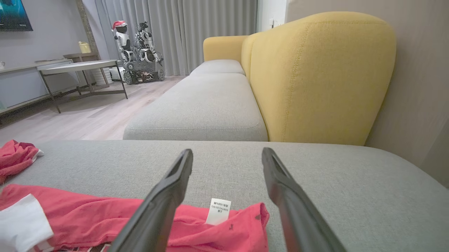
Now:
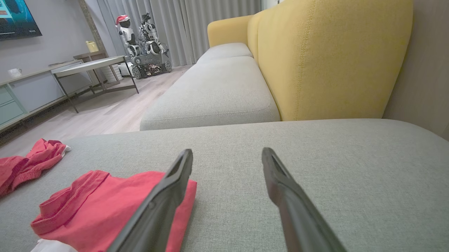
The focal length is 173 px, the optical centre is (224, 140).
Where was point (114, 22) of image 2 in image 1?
[110, 26]
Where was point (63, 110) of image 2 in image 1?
[44, 108]
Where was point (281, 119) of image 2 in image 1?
[269, 138]
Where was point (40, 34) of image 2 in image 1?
[30, 29]
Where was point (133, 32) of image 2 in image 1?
[129, 38]
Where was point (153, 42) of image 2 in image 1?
[148, 50]
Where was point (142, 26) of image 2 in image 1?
[139, 34]
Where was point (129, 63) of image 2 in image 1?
[121, 68]
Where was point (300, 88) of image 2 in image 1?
[289, 111]
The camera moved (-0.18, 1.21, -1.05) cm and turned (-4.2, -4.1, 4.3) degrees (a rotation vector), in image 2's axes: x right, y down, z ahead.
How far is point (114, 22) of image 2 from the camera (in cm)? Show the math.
Match in image 1: (110, 26)
Lens distortion: small
Corrected for the turn = (110, 26) rotated by (4.2, 4.1, -4.3) degrees = (113, 21)
Disparity in x = 113 − 114 = -1 px, too small to triangulate
Estimated depth ≈ 330.0 cm
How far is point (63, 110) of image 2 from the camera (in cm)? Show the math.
Match in image 1: (44, 108)
Lens distortion: too large to triangulate
Estimated depth ≈ 218.0 cm
